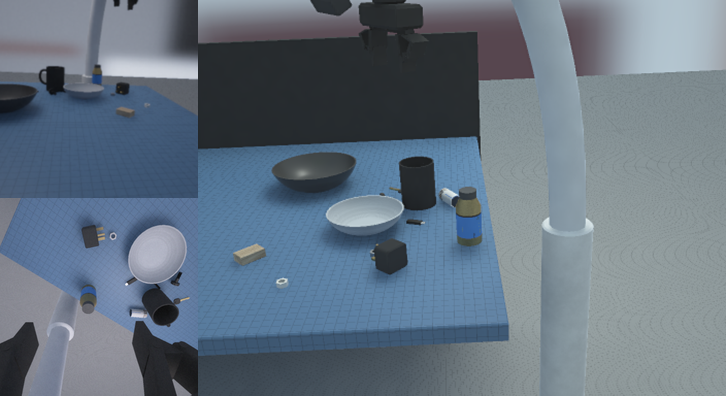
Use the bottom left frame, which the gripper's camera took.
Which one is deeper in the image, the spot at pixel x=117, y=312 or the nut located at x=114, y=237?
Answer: the spot at pixel x=117, y=312
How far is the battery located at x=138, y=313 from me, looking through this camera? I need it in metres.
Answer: approximately 0.468 metres
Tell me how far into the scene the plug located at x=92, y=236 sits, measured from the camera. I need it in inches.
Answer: approximately 13.2 inches
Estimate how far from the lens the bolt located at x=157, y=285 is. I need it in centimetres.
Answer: approximately 44.4 centimetres
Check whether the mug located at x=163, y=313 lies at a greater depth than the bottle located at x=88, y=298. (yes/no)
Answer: yes
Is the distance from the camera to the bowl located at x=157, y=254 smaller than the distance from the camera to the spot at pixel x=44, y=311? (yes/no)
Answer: yes
